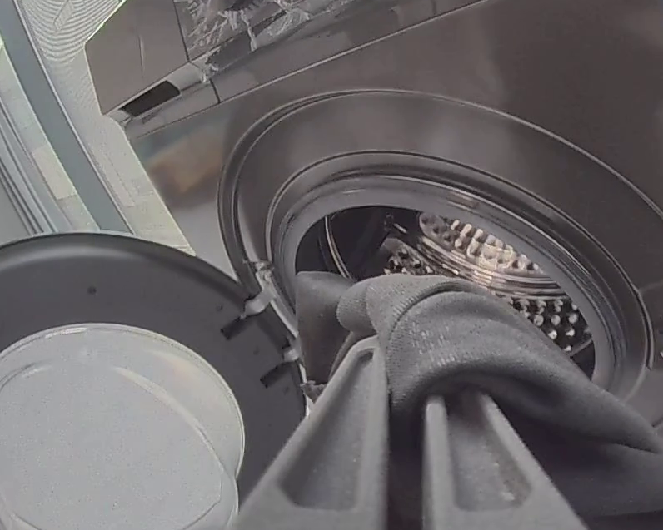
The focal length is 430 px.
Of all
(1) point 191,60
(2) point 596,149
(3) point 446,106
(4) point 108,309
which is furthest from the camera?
(4) point 108,309

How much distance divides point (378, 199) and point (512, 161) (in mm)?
103

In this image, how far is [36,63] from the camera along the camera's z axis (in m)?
2.128

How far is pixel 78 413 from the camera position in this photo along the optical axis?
0.406 m

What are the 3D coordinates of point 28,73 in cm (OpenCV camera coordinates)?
(-182.7, -96.4, 213.3)

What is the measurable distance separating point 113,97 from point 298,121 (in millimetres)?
243

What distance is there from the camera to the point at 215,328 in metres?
0.469

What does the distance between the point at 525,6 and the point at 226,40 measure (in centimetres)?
20.1

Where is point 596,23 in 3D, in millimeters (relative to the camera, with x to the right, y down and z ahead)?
(118, -101, 148)

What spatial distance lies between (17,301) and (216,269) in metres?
0.200

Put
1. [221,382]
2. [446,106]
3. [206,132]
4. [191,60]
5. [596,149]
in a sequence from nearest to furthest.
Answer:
[596,149], [446,106], [191,60], [206,132], [221,382]

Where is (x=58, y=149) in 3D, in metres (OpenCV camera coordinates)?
(-1.616, -0.564, 2.307)

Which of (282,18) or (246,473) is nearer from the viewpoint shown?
(282,18)

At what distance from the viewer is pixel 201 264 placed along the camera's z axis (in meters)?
0.458

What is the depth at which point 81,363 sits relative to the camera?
1.355 ft

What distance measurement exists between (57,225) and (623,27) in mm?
3829

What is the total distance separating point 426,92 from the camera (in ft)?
0.728

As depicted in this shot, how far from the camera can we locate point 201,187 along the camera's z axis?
0.432 metres

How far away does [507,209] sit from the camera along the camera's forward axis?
25.7 cm

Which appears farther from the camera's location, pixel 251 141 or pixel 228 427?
pixel 228 427

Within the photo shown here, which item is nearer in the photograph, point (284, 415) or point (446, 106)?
point (446, 106)

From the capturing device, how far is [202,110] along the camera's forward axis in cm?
34.5

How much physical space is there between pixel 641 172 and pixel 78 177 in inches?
110.99
